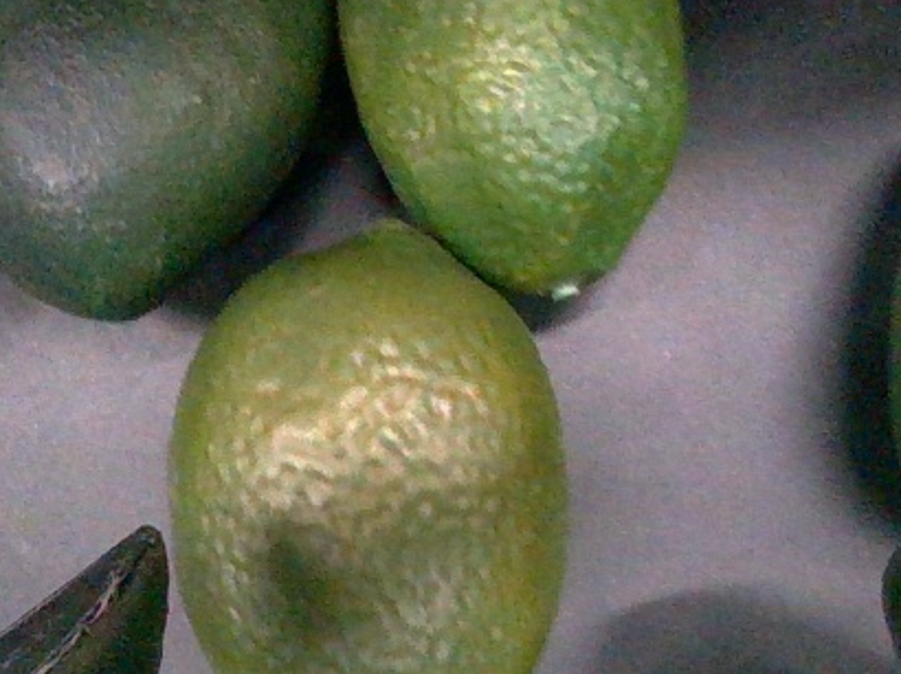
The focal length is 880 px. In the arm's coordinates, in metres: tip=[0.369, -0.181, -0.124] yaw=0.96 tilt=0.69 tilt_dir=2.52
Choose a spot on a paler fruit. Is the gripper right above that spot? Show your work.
Paler fruit: at (365, 492)
Spot straight below the gripper: (503, 555)
Error right in the image ≈ -0.019 m
Error up in the image ≈ 0.008 m
Image right, in the arm's axes = (cos(yaw), sin(yaw)) = (cos(0.96), sin(0.96)) = (0.574, 0.819)
Image up, in the arm's axes = (-sin(yaw), cos(yaw)) = (-0.819, 0.574)
Move = error right × image right + error up × image up = -0.019 × (0.574, 0.819) + 0.008 × (-0.819, 0.574) = (-0.017, -0.011) m
Goal = tip + move = (0.369, -0.181) + (-0.017, -0.011) = (0.352, -0.192) m
Distance to move = √((-0.017)² + (-0.011)²) = 0.02025 m
Lined up (within 0.02 m)? 0.02025 ≥ 0.02, so no
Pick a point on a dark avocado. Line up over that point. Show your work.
Dark avocado: at (135, 75)
Spot straight below the gripper: (503, 555)
Error right in the image ≈ -0.057 m
Error up in the image ≈ 0.070 m
Image right, in the arm's axes = (cos(yaw), sin(yaw)) = (cos(0.96), sin(0.96)) = (0.574, 0.819)
Image up, in the arm's axes = (-sin(yaw), cos(yaw)) = (-0.819, 0.574)
Move = error right × image right + error up × image up = -0.057 × (0.574, 0.819) + 0.070 × (-0.819, 0.574) = (-0.090, -0.007) m
Goal = tip + move = (0.369, -0.181) + (-0.090, -0.007) = (0.279, -0.188) m
Distance to move = √((-0.090)² + (-0.007)²) = 0.090 m
Lined up already (within 0.02 m)? 0.090 ≥ 0.02, so no
